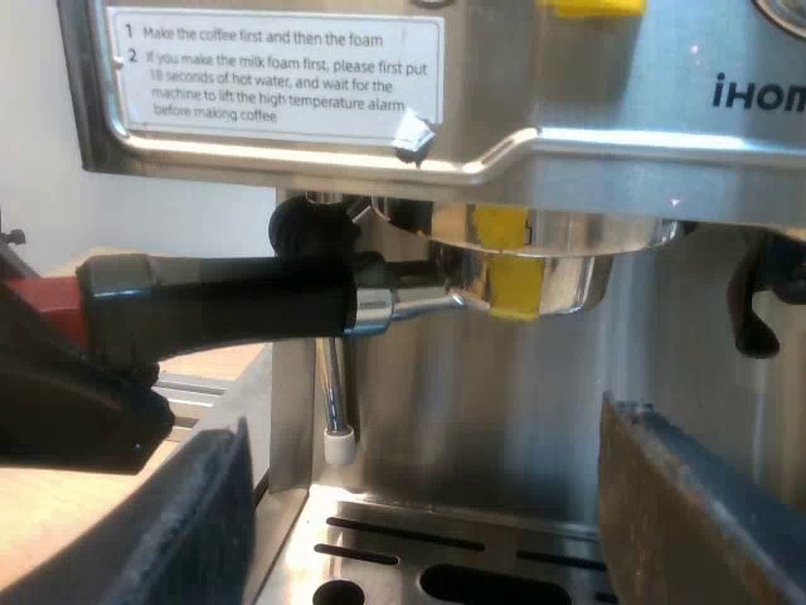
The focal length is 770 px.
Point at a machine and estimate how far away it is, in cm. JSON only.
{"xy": [530, 295], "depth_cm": 22.2}
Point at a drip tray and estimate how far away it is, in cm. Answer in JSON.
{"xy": [350, 553], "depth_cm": 30.4}
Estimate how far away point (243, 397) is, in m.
0.420
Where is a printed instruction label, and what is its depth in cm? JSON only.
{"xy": [290, 76], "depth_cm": 16.0}
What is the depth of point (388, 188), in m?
0.167
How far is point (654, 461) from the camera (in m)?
0.098
